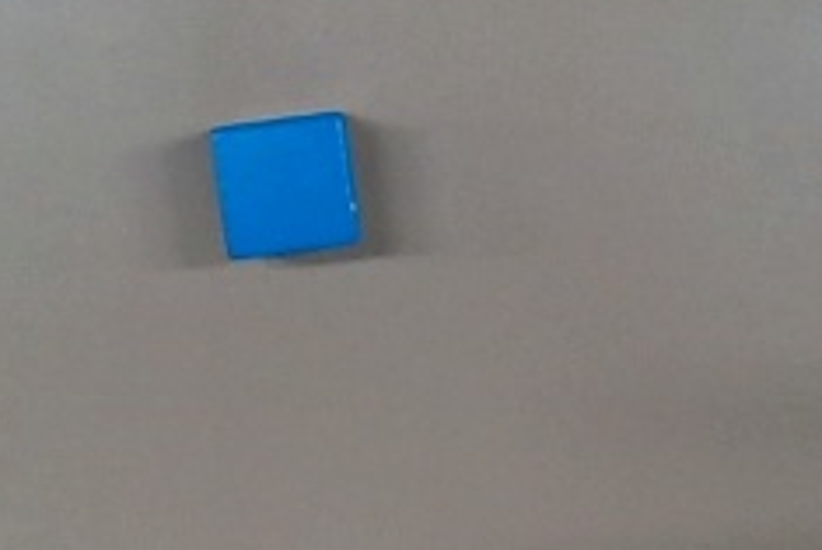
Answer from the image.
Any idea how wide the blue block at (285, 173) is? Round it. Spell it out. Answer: five centimetres
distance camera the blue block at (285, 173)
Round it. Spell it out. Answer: fifty-one centimetres
